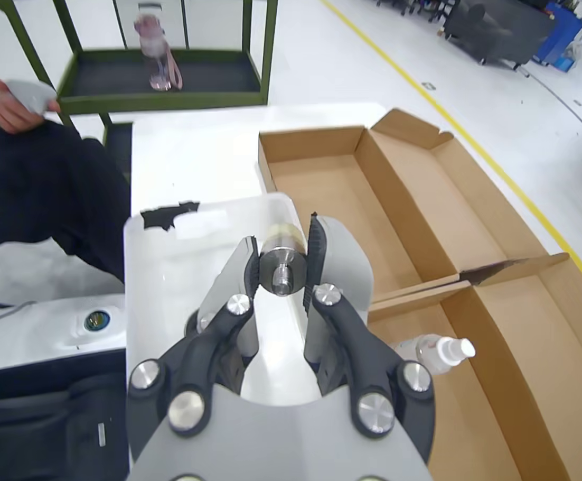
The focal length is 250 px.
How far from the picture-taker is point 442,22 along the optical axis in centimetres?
323.4

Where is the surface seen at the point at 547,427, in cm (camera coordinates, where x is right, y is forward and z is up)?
(28.6, 24.9, -20.9)

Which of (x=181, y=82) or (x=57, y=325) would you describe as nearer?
(x=57, y=325)

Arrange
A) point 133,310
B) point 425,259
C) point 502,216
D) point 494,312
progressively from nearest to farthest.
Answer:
point 133,310 < point 494,312 < point 425,259 < point 502,216

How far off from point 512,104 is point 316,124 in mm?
2750

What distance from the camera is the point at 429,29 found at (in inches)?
115.84

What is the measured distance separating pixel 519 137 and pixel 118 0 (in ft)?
9.449

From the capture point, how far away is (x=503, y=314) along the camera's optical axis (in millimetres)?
318

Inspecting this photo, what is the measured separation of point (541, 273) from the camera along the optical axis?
1.323 feet

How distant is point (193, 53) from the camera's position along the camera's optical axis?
3.172 feet

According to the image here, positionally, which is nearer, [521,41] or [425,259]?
[425,259]

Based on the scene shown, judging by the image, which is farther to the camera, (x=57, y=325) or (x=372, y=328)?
(x=57, y=325)

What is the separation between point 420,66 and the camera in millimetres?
2262

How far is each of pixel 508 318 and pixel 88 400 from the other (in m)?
0.800

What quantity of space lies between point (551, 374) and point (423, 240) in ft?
0.765

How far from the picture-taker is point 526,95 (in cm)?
235.2

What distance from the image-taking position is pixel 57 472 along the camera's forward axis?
0.442 meters

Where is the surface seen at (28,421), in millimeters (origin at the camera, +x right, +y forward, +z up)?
(-539, 465, -372)

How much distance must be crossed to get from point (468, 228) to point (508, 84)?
323.3 cm

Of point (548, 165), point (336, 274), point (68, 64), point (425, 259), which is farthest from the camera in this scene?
point (548, 165)

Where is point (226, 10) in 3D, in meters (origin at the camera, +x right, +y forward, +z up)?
(-0.392, 1.432, 1.385)

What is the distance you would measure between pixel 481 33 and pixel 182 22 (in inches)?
119.87

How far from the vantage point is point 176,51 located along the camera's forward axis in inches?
37.20
